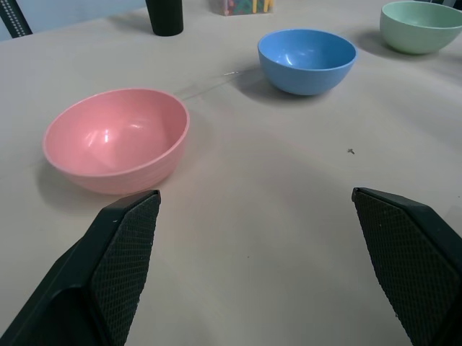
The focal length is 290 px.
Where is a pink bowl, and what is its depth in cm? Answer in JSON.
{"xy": [116, 143], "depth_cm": 31.6}
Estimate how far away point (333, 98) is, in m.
0.39
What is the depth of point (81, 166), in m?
0.28
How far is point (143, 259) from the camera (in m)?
0.08
